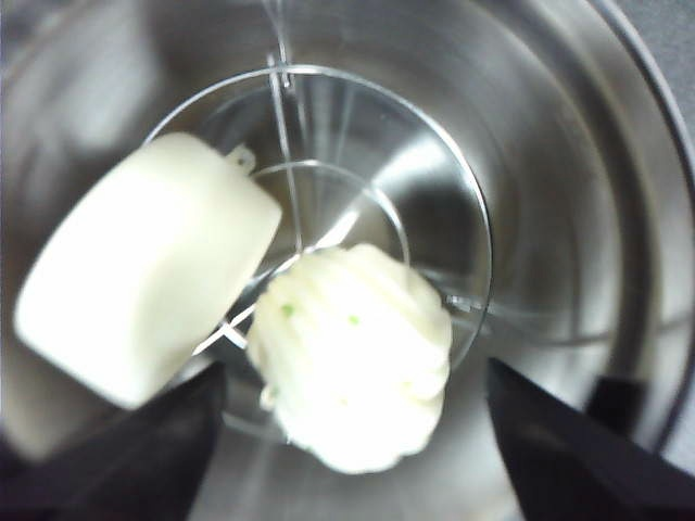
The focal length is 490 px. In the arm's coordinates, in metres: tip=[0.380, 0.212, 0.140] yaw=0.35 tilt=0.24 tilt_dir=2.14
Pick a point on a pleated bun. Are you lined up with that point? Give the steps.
Pleated bun: at (354, 353)
Going straight down, the gripper lands at: (360, 376)
Error right in the picture ≈ -0.001 m
Error up in the picture ≈ 0.009 m
Picture right, in the arm's axes = (cos(yaw), sin(yaw)) = (cos(0.35), sin(0.35)) = (0.939, 0.343)
Picture up, in the arm's axes = (-sin(yaw), cos(yaw)) = (-0.343, 0.939)
Move = error right × picture right + error up × picture up = -0.001 × (0.939, 0.343) + 0.009 × (-0.343, 0.939) = (-0.004, 0.008) m
Goal = tip + move = (0.380, 0.212) + (-0.004, 0.008) = (0.376, 0.220) m
Distance to move = √((-0.004)² + 0.008²) = 0.009 m
Lined up (within 0.02 m)? 0.009 < 0.02, so yes
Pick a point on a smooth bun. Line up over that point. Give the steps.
Smooth bun: at (140, 272)
Going straight down, the gripper lands at: (360, 376)
Error right in the picture ≈ -0.045 m
Error up in the picture ≈ 0.029 m
Picture right, in the arm's axes = (cos(yaw), sin(yaw)) = (cos(0.35), sin(0.35)) = (0.939, 0.343)
Picture up, in the arm's axes = (-sin(yaw), cos(yaw)) = (-0.343, 0.939)
Move = error right × picture right + error up × picture up = -0.045 × (0.939, 0.343) + 0.029 × (-0.343, 0.939) = (-0.052, 0.012) m
Goal = tip + move = (0.380, 0.212) + (-0.052, 0.012) = (0.328, 0.224) m
Distance to move = √((-0.052)² + 0.012²) = 0.053 m
Lined up to begin with (within 0.02 m)? 0.053 ≥ 0.02, so no
